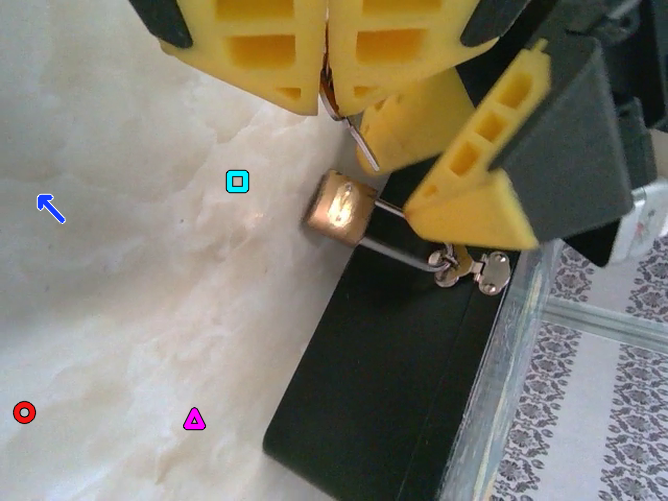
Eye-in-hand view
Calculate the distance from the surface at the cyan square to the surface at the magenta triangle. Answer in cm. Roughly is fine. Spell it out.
Nine centimetres
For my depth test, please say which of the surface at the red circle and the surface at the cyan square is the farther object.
The surface at the cyan square
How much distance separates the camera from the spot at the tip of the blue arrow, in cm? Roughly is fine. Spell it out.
Ten centimetres
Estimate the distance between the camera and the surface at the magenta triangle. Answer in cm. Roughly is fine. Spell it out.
Sixteen centimetres
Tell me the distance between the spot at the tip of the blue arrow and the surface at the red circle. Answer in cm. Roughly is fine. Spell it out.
Six centimetres
